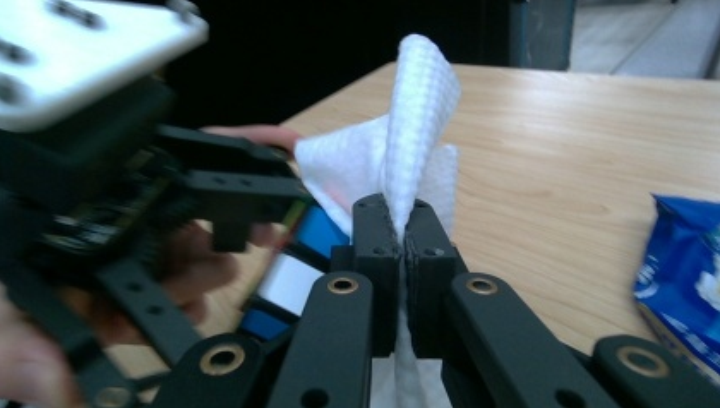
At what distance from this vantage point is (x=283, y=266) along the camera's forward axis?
0.13 meters

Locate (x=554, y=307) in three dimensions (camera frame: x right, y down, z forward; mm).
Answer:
(117, 62, 223)

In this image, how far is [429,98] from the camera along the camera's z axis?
0.10 meters

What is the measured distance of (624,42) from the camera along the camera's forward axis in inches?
83.75

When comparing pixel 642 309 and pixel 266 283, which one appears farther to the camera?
pixel 642 309

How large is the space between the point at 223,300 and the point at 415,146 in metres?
0.24

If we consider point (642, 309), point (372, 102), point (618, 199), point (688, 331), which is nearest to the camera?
point (688, 331)

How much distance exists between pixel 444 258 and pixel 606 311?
0.19 m

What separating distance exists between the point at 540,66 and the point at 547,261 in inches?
70.27

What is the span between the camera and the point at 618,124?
1.177 ft

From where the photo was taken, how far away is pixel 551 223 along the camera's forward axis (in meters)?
0.28

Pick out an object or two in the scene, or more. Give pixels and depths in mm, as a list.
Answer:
- white wipe (417, 127): 100 mm

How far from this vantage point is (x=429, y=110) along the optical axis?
0.340 feet

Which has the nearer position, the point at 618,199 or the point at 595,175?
the point at 618,199

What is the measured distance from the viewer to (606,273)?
23.4 cm

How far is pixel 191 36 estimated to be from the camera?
0.10 m

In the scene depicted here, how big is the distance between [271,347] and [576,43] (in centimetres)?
275.4

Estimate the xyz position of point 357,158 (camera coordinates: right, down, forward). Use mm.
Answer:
(-1, -15, 125)
